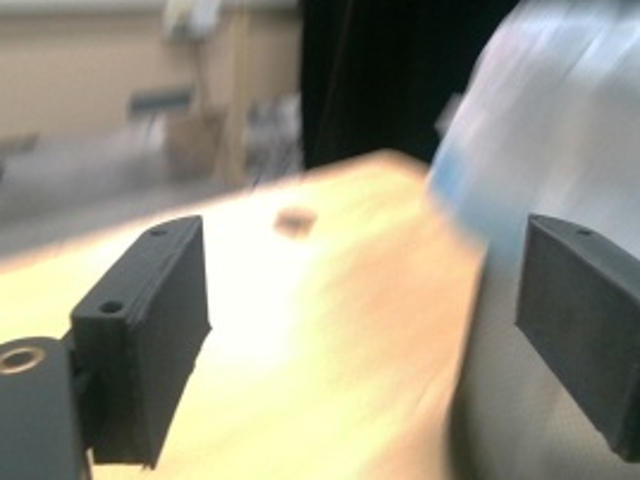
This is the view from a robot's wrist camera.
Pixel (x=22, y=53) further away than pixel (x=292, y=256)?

yes

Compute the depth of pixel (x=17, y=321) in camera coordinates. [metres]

0.43

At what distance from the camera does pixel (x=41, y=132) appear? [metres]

1.45

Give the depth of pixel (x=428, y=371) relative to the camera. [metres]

0.43

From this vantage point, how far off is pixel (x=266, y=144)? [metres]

2.32

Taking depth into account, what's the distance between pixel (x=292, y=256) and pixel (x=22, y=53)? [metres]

1.19

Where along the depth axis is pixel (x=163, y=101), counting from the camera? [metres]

1.64

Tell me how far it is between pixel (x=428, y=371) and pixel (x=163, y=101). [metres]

1.46

